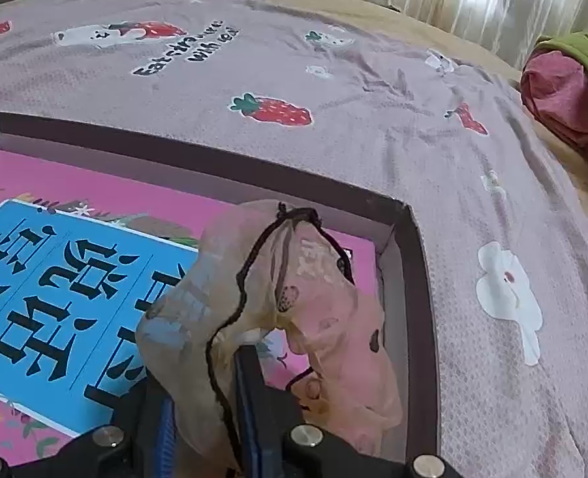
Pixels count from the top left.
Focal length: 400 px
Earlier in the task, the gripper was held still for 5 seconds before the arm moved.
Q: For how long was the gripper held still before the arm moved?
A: 5 seconds
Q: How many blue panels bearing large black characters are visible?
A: One blue panel
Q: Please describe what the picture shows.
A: The picture shows a sheer, pale pouch with a dark cord in a shallow, dark-rimmed box with a pink and blue printed base, resting on fabric with strawberry and flower designs, with dark gripper parts at the lower edge.
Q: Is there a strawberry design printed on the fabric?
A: Yes, a strawberry design is printed on the fabric.
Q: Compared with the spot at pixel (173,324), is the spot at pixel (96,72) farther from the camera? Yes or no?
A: Yes.
